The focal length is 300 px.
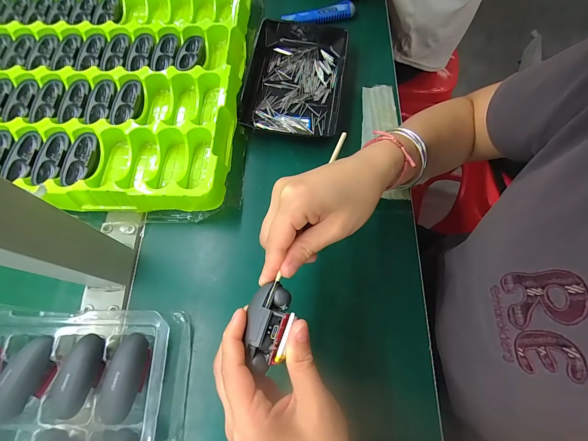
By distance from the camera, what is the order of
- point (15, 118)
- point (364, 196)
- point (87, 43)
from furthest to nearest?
point (87, 43)
point (15, 118)
point (364, 196)

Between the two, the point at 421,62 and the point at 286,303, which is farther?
the point at 421,62

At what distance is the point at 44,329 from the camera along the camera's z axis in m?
0.262

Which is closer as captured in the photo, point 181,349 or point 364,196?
point 364,196

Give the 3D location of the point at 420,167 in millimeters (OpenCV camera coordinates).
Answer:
(121, -51, 285)

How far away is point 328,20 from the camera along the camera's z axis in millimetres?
443

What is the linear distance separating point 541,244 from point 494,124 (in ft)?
0.505

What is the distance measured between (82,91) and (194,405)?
0.364 m

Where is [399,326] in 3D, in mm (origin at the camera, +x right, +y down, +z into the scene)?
(127, 127, 360)

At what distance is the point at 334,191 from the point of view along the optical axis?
0.208 m

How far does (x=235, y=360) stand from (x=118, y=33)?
1.369 ft

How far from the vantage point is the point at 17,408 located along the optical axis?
24.6 cm

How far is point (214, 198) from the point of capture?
0.301 meters

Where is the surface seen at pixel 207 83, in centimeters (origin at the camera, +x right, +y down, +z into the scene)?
(-10.0, -16.0, 34.7)

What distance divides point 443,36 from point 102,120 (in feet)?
2.021

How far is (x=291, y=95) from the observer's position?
1.297 feet

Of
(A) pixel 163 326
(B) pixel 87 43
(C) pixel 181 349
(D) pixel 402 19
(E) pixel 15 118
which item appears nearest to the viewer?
(A) pixel 163 326

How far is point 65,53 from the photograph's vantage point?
37.2 centimetres

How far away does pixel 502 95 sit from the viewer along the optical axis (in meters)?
0.300

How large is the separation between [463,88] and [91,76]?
1605mm

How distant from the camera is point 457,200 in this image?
2.575 ft

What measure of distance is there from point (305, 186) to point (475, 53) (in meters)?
1.598

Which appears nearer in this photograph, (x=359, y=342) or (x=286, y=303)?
(x=286, y=303)
